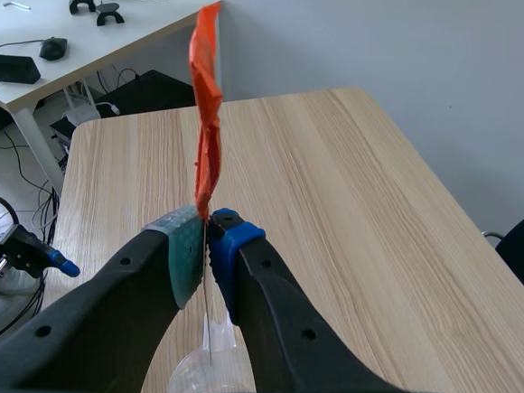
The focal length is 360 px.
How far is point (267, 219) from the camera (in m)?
0.528
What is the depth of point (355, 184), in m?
0.571
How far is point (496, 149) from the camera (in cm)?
92.5
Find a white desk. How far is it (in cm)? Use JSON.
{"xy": [127, 35], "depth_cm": 99.3}
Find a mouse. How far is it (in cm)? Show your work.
Pixel: (52, 48)
Opposite edges: (40, 49), (66, 49)
Size in pixels = 66 - 40 = 26 px
Actual size ~ 6.2 cm
Distance from the camera = focal length * actual size / size in pixels = 360 * 6.2 / 26 = 85.8 cm
